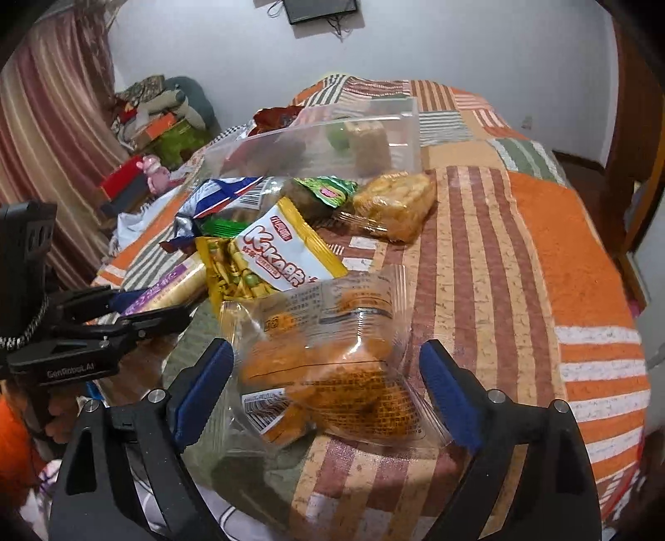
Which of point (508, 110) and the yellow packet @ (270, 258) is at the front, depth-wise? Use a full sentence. The nearer to the camera, of point (508, 110) and the yellow packet @ (270, 258), is the yellow packet @ (270, 258).
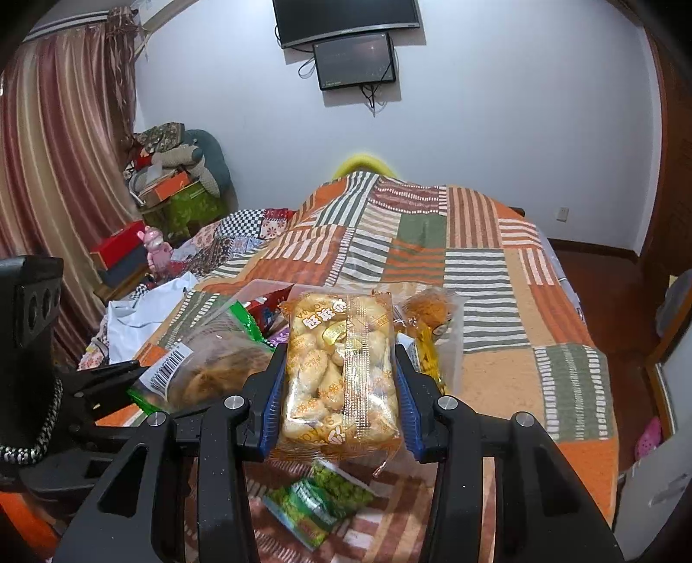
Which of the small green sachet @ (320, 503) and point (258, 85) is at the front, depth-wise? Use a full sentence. The nearer to the camera, of the small green sachet @ (320, 503) and point (258, 85), is the small green sachet @ (320, 503).
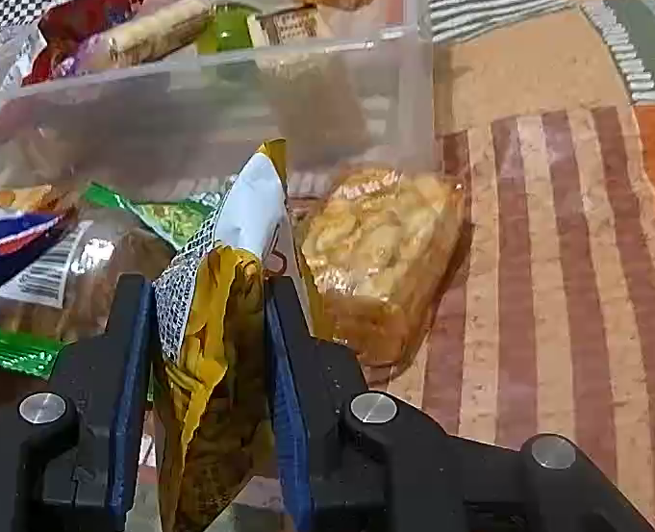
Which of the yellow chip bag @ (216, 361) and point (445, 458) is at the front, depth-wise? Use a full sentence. The nearer to the camera, of the yellow chip bag @ (216, 361) and point (445, 458), is point (445, 458).
